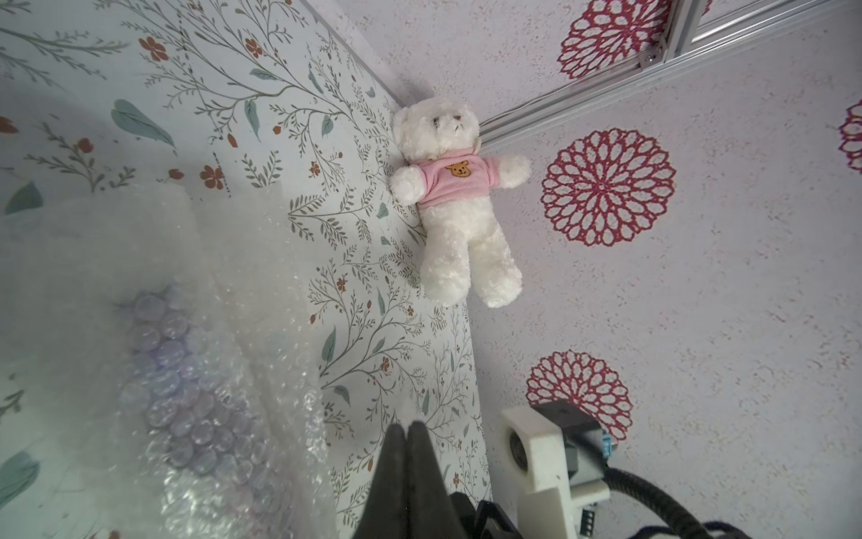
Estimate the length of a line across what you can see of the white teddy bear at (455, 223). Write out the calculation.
True span ≈ 28.3 cm
Edges: (450, 305), (464, 105)
Apparent span = √((464 − 450)² + (305 − 105)²) = 200 px
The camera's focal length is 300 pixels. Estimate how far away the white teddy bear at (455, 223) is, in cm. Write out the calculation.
Distance = focal length × true span ÷ apparent span = 300 × 28.3 ÷ 200 = 42.5 cm
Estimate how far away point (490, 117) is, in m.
0.641
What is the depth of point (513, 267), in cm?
44.9
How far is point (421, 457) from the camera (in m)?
0.076
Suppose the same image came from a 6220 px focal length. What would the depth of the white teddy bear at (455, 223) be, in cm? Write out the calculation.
Distance = focal length × true span ÷ apparent span = 6220 × 28.3 ÷ 200 = 880.1 cm
